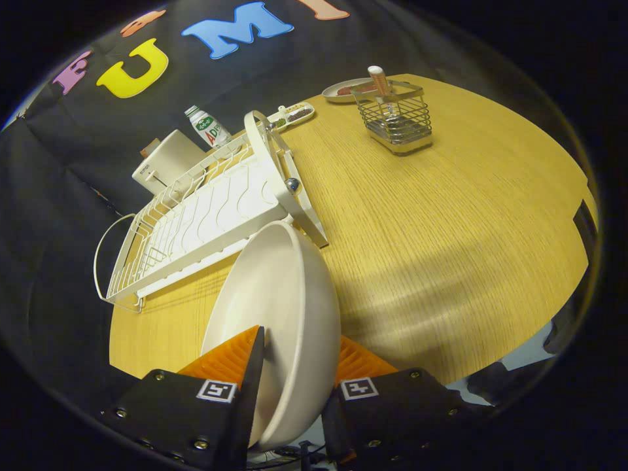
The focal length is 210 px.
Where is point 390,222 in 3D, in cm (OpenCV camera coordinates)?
(7.3, -1.5, 19.5)

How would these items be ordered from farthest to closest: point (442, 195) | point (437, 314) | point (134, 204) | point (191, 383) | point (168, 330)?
point (134, 204)
point (168, 330)
point (442, 195)
point (437, 314)
point (191, 383)

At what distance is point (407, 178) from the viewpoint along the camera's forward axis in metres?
0.222

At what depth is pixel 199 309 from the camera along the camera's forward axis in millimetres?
218

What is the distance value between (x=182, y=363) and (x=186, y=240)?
8.88 inches

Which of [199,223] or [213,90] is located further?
[213,90]

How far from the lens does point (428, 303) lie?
0.135 m

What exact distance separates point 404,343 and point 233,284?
0.526 feet

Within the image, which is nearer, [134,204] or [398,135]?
[398,135]

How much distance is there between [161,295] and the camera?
0.864 ft

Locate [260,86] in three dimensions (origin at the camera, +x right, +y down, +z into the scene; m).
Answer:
(-0.167, -0.621, 0.572)

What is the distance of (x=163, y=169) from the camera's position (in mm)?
363

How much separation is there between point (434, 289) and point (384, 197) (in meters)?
0.120

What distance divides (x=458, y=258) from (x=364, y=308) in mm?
92

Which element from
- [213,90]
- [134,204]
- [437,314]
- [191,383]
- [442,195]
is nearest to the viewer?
[191,383]

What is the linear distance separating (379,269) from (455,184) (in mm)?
141

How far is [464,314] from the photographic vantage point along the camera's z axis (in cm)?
11.7

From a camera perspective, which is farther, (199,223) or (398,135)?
(199,223)

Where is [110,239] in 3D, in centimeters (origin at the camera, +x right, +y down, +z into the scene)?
(-89.3, 0.5, 63.0)

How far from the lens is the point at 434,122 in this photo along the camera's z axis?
0.908 feet

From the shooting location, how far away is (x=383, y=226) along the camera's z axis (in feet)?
0.641

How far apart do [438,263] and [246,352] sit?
0.155m

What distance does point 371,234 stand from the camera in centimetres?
19.4
